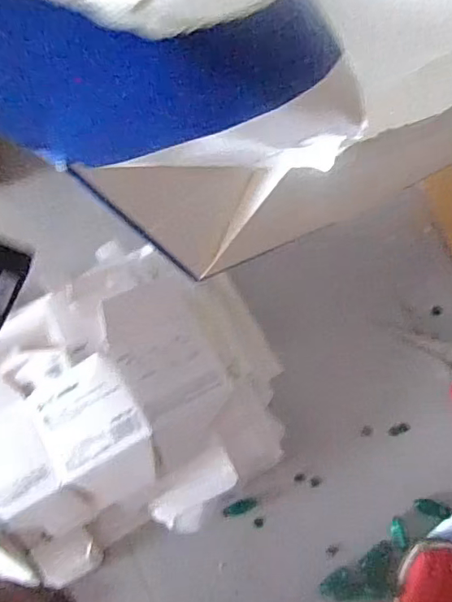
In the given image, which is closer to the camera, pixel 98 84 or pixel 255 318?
pixel 98 84

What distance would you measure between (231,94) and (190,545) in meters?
0.449

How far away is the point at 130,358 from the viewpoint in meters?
0.467

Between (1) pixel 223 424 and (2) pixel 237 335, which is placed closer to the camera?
(1) pixel 223 424

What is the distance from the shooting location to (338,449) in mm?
503

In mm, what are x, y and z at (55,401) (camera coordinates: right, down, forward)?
(-159, 99, 464)

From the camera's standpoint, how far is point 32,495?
44.1 centimetres

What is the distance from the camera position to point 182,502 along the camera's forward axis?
0.462 meters

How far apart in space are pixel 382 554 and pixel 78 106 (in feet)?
1.562

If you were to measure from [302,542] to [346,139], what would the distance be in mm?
416

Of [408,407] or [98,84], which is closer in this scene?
[98,84]

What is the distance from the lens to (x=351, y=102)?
0.201m

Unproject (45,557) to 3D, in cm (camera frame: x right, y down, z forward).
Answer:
(-17.8, 25.7, 47.3)

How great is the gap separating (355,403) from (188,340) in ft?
0.623

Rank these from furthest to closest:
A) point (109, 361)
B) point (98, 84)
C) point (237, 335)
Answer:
point (237, 335) → point (109, 361) → point (98, 84)

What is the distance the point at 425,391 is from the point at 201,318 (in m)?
0.248

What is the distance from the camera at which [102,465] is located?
444 mm

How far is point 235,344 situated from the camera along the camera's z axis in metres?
0.518

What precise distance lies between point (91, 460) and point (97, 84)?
350 mm

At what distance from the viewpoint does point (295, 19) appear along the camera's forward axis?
0.180 metres

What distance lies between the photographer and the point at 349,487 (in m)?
0.492

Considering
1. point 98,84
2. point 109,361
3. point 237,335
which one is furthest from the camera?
point 237,335

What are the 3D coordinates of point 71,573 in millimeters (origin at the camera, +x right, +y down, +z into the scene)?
(-154, 278, 477)
